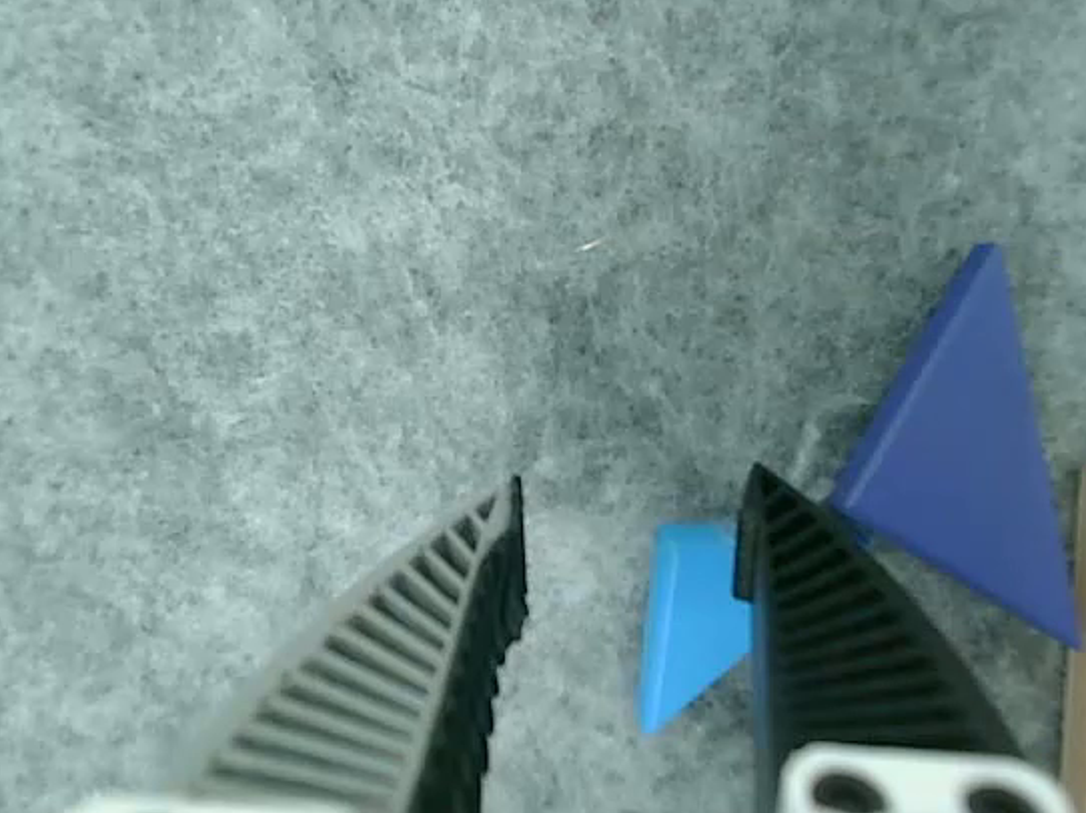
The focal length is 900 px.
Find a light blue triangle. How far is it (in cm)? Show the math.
Position in the image: (690, 617)
Edge pixels: (695, 523), (695, 699)
Apparent size = 699 − 523 = 176 px
Real size ≈ 3.0 cm
Distance from the camera = focal length × real size ÷ apparent size = 900 × 3.0 ÷ 176 = 15.3 cm
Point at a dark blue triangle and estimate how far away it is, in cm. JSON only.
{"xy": [966, 437], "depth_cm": 14.0}
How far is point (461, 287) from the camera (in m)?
0.14
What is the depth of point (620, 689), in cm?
15.5
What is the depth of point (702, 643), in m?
0.15
